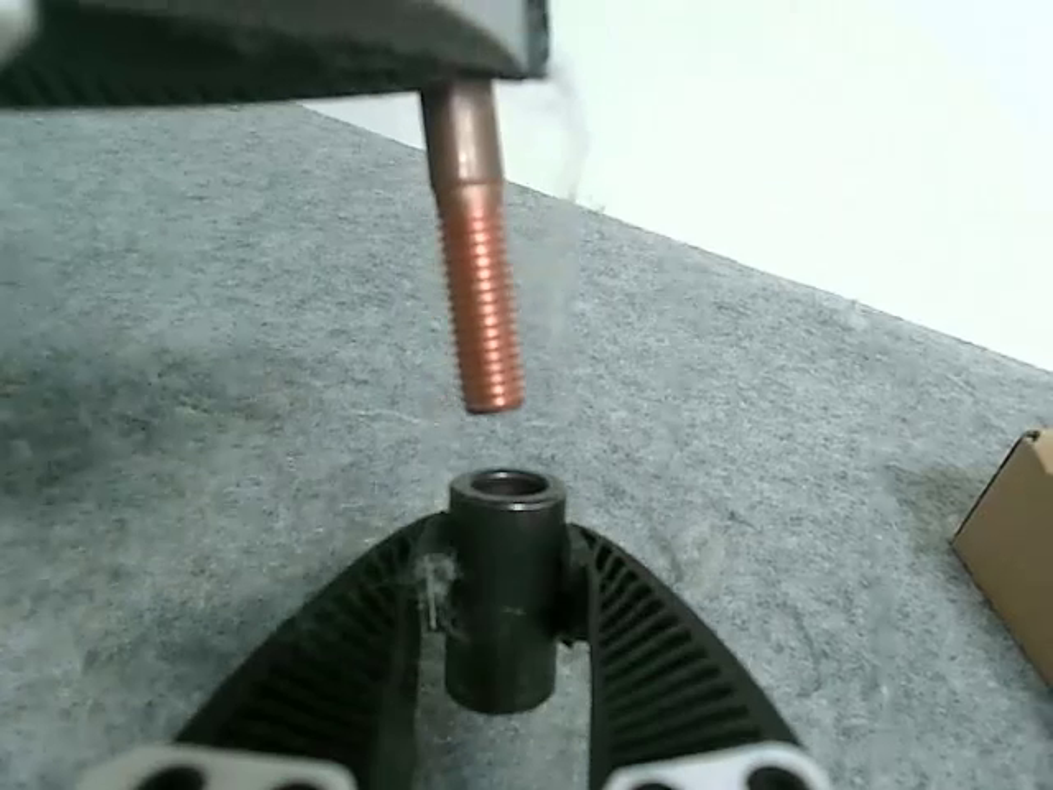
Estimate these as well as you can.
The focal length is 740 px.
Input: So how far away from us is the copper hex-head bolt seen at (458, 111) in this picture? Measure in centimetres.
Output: 9.1 centimetres
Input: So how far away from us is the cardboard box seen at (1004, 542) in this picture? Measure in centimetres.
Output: 23.2 centimetres
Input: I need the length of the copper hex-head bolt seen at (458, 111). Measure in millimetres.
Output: 41 millimetres
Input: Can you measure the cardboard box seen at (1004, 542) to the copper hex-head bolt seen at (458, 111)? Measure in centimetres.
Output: 22.4 centimetres
